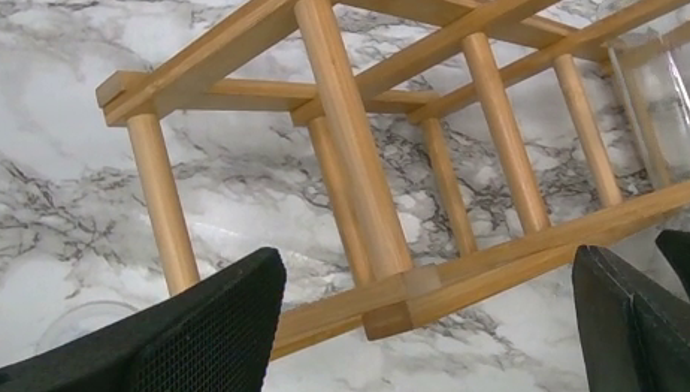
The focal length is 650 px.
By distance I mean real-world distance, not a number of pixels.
| d(point (6, 347), point (305, 63)) | 25.3 cm |
| true distance point (557, 29) to point (409, 102) | 11.6 cm |
| further back: point (557, 29) or point (636, 163) | point (636, 163) |
| point (526, 89) to point (635, 180) dist | 10.6 cm |
| measured depth of point (635, 180) | 45.0 cm |
| point (409, 102) camera depth | 43.0 cm |
| depth at point (6, 347) | 42.6 cm |
